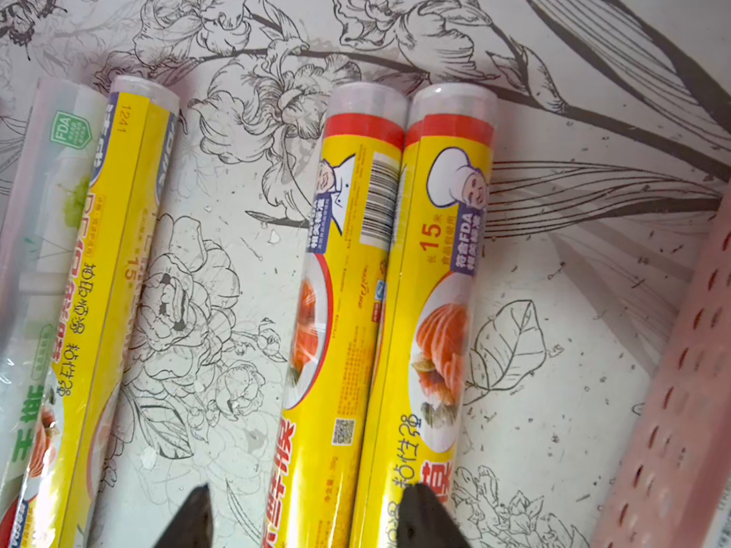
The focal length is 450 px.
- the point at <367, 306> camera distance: 8.0 inches
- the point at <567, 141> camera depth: 8.8 inches
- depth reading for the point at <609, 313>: 8.4 inches
